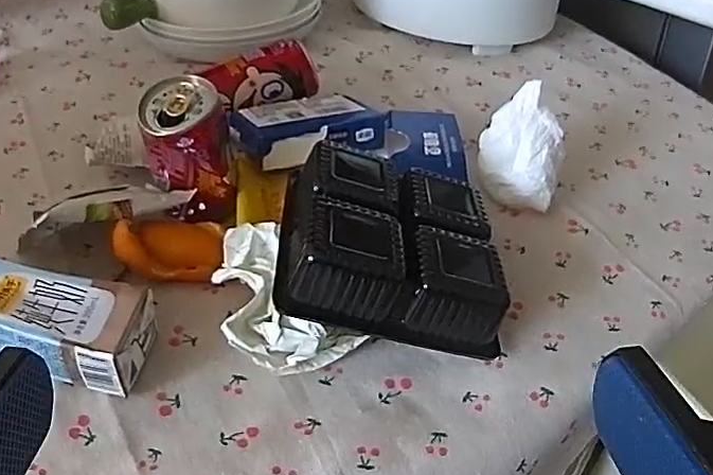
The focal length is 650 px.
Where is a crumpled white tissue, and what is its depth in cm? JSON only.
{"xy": [522, 146], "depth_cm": 39.0}
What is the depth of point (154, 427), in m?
0.281
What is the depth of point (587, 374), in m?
0.297
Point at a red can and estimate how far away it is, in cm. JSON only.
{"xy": [185, 146], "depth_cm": 35.2}
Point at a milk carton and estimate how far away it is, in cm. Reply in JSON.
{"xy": [40, 321], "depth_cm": 28.2}
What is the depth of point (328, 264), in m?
0.279
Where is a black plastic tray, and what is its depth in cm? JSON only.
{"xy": [395, 263], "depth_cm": 28.8}
